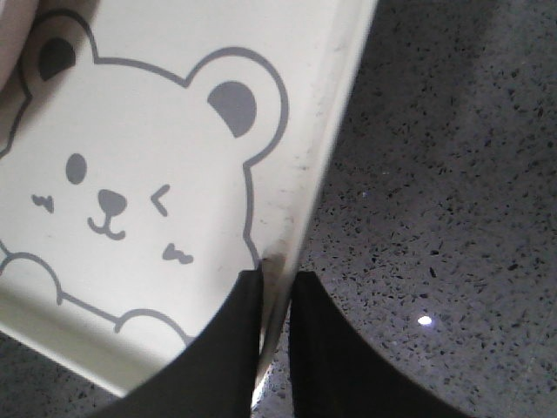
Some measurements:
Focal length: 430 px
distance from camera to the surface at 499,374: 18.0cm
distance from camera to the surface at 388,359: 19.2cm
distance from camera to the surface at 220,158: 13.7cm
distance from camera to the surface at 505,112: 18.9cm
